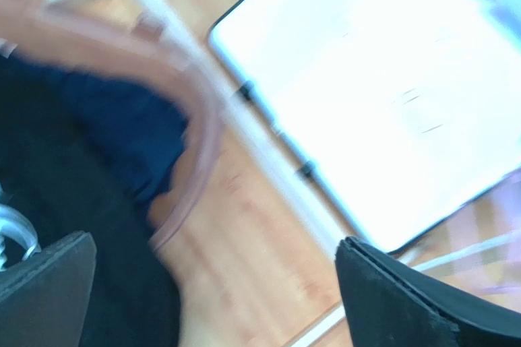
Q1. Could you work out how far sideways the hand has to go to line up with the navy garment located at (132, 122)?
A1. 11.2 cm left

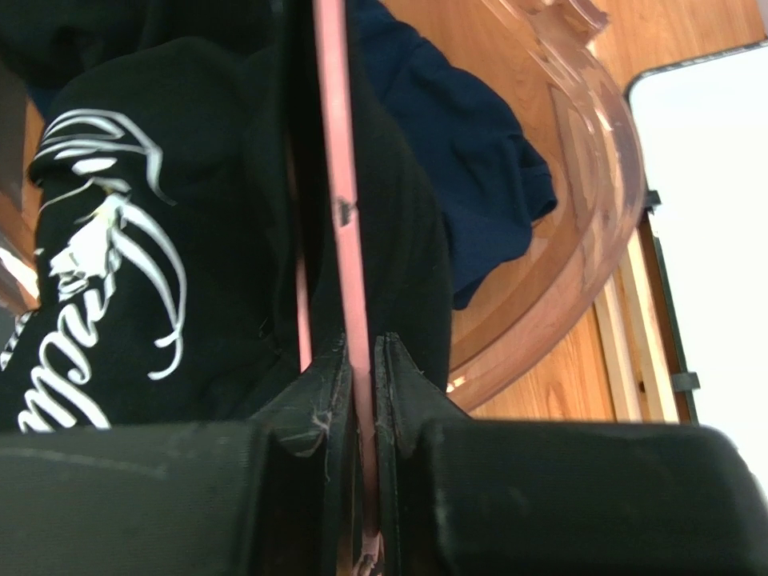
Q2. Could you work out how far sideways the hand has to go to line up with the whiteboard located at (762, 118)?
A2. 31.0 cm right

